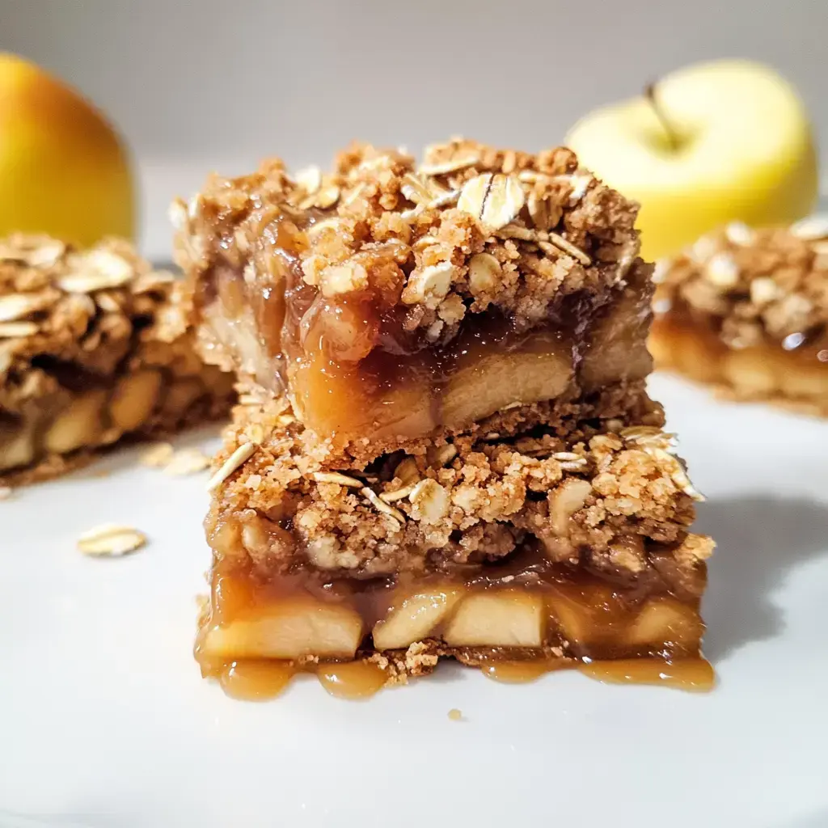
Estimate the distance from the camera to the apple slice at pixel 289,631. Use centimeters. 19.9 centimetres
How long would the apple slice at pixel 289,631 be if I held it up to a ruler (centimeters)? 2.4 centimetres
The yellow apple at pixel 703,151 — how long is it (centimeters)? 6.5 centimetres
